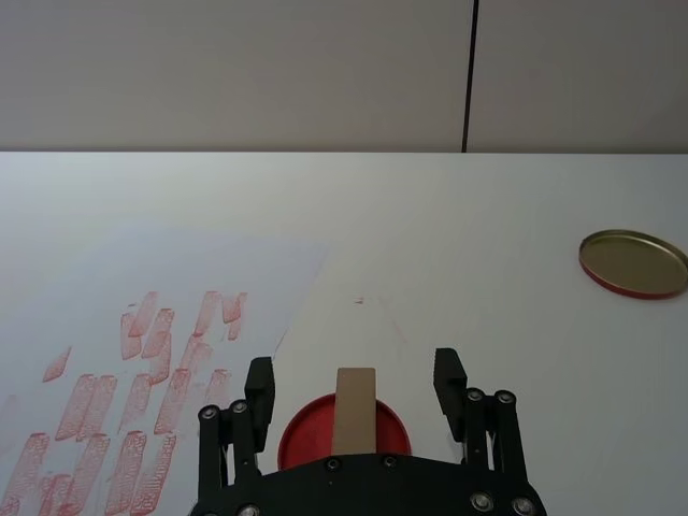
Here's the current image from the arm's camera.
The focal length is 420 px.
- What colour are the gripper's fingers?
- The gripper's fingers are black.
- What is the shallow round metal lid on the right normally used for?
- Closing a jar or tin
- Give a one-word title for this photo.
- Stamping
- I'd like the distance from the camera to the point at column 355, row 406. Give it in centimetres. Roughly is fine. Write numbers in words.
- Fifteen centimetres.
